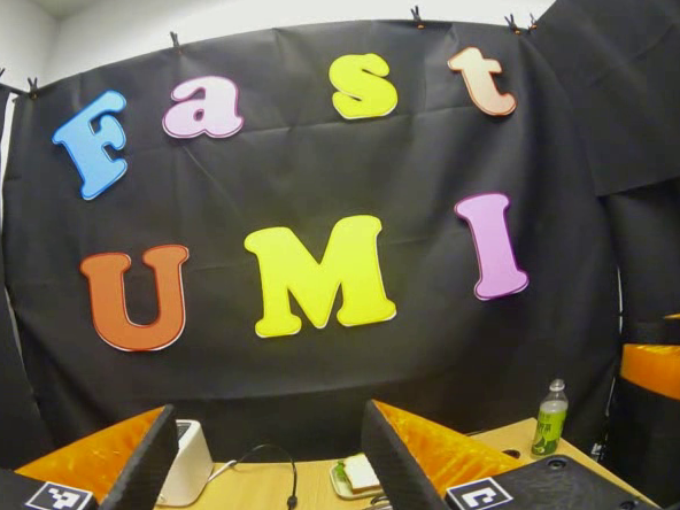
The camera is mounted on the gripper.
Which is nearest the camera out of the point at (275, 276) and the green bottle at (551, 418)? green bottle at (551, 418)
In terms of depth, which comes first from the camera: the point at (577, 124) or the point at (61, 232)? point at (61, 232)
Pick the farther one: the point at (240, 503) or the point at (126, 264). point at (126, 264)
